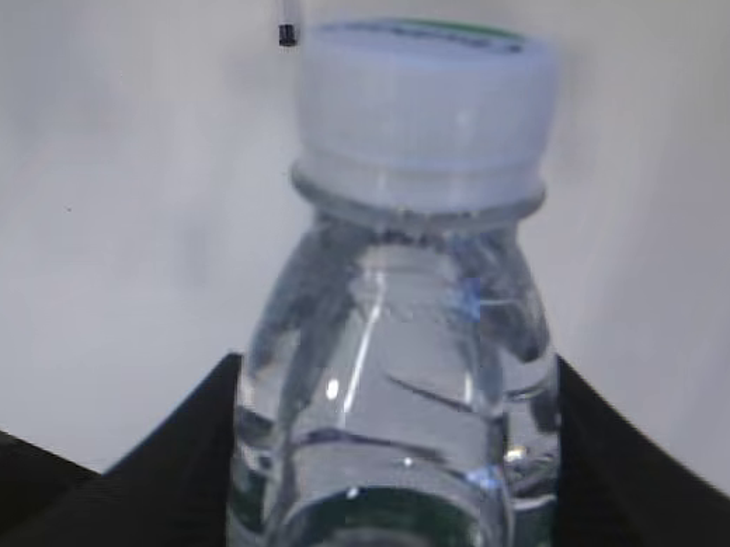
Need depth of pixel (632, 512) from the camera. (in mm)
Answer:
73
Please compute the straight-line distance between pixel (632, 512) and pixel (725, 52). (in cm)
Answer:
30.3
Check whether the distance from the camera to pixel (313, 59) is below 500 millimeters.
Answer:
yes
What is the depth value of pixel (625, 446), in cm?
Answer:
8.7
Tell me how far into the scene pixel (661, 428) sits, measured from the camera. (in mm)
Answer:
323
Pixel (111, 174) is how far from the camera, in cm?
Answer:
34.5
